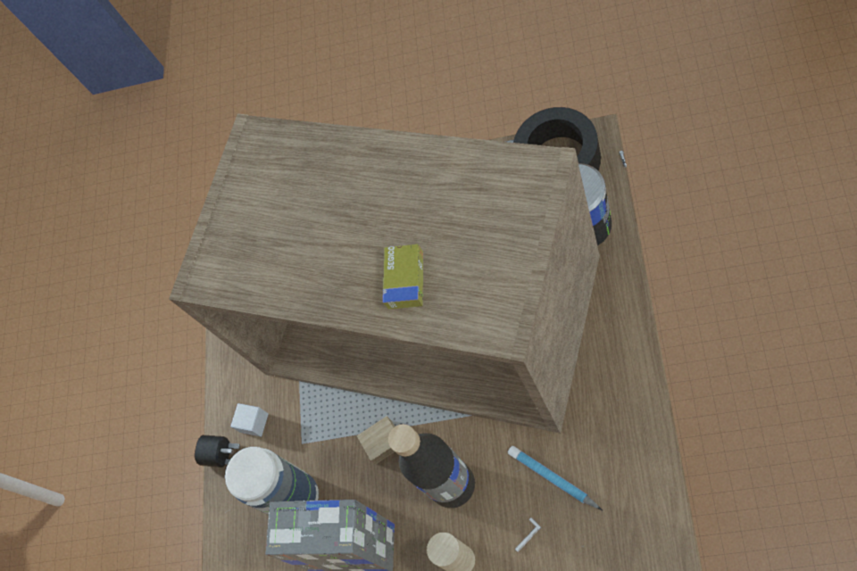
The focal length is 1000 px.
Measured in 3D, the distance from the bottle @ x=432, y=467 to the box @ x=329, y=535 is 0.14 metres.
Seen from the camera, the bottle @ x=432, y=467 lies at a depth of 1.10 metres.
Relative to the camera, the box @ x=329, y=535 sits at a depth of 1.10 metres.
